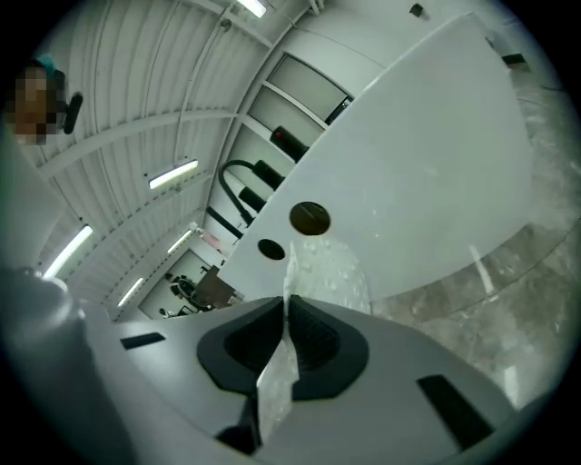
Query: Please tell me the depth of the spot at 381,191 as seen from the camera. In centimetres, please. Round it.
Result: About 25 centimetres.
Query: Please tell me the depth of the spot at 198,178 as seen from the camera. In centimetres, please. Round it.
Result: About 340 centimetres.
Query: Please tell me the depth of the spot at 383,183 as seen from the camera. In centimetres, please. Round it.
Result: About 24 centimetres.
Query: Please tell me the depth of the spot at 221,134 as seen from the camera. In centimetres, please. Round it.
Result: About 292 centimetres.
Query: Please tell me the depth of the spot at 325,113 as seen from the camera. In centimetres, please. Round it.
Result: About 227 centimetres.
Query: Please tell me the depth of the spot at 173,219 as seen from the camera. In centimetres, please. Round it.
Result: About 368 centimetres.
